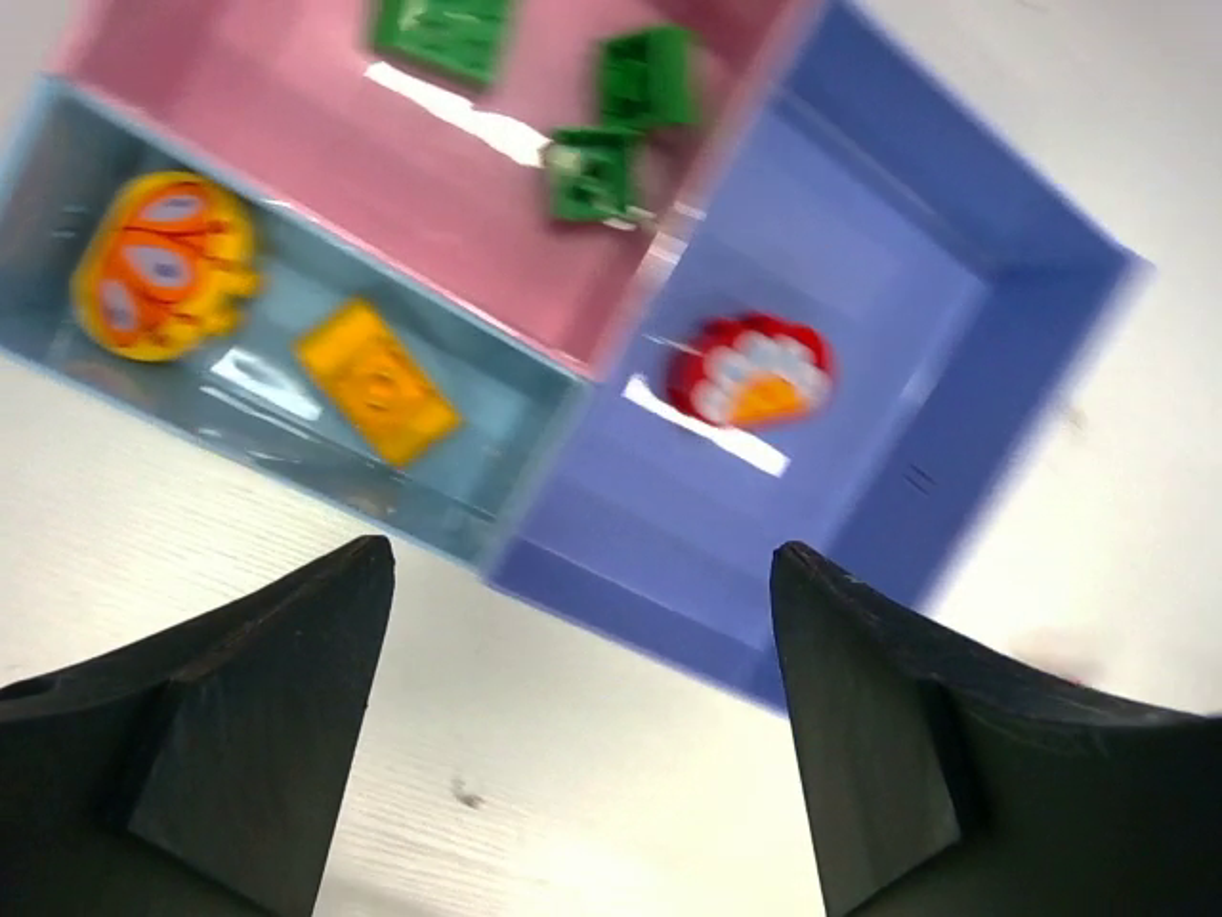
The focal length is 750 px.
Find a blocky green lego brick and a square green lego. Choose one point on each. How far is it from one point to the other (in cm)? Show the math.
Blocky green lego brick: at (646, 90), depth ≈ 26.7 cm
Square green lego: at (451, 37), depth ≈ 25.3 cm
Gap across the image ≈ 6.8 cm
Depth gap = 26.7 - 25.3 = 1.4 cm
Distance = √(gap across the image² + depth gap²) = √(6.8² + 1.4²) = 6.9 cm
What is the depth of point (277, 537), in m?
0.300
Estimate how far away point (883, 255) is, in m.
0.331
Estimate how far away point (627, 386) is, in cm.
31.7
